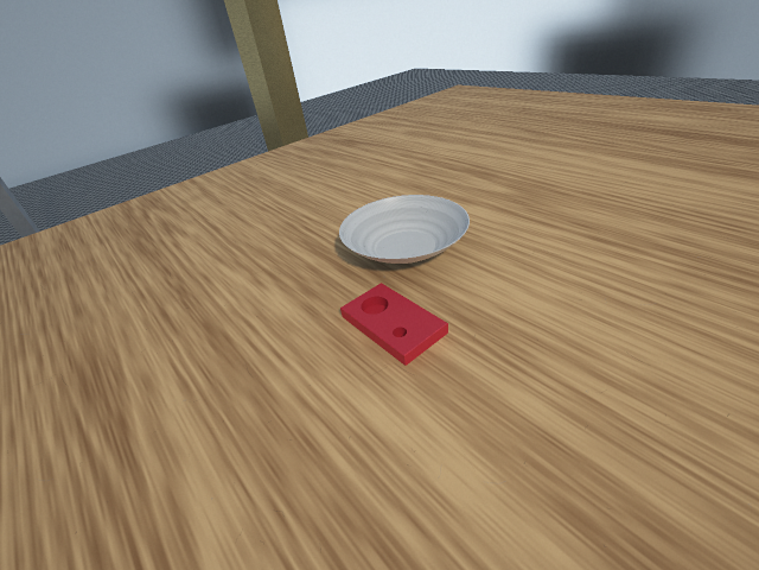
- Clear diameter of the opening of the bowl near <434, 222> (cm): 11.2
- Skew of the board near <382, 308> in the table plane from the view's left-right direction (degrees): 50
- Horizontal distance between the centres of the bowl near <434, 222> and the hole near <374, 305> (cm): 9.0
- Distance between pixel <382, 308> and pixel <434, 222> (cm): 11.7
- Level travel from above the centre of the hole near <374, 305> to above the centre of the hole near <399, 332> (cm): 3.5
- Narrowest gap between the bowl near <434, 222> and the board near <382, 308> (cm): 1.7
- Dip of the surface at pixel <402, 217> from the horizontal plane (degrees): 36
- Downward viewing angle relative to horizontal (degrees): 37
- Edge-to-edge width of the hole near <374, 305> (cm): 2.0
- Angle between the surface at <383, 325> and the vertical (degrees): 90
